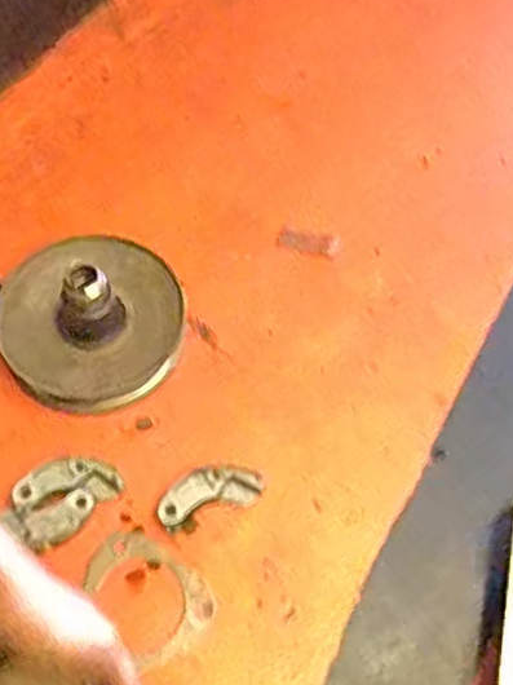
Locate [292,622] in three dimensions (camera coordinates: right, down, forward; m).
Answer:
(0.026, 0.206, 0.607)

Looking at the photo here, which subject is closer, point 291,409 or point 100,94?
point 291,409

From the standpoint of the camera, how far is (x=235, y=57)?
0.930 meters

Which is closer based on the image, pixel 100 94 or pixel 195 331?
pixel 195 331

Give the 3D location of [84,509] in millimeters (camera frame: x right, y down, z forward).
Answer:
(-133, 129, 624)

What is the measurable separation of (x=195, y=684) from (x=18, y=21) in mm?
877

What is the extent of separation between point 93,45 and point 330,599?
65.0 cm

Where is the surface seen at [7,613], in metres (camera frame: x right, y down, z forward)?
(-0.125, 0.136, 0.407)

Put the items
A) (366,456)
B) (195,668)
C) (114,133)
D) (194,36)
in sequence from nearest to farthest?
1. (195,668)
2. (366,456)
3. (114,133)
4. (194,36)

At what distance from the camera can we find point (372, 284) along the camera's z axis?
0.768 metres

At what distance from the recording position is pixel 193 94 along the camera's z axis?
2.909 ft

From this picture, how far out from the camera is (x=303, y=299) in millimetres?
752

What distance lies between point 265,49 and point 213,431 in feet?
1.621

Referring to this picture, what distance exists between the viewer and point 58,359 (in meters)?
0.681

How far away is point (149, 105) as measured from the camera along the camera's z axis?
87.0 centimetres

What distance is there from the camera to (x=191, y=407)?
68.8 centimetres

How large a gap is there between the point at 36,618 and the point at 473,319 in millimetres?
481

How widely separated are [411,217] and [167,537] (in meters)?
0.400

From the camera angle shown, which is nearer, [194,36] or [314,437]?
[314,437]

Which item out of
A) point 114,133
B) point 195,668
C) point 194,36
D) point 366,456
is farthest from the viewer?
point 194,36

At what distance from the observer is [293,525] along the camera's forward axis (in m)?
0.640

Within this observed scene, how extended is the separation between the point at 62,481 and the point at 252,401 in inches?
6.73

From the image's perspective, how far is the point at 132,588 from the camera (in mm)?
615
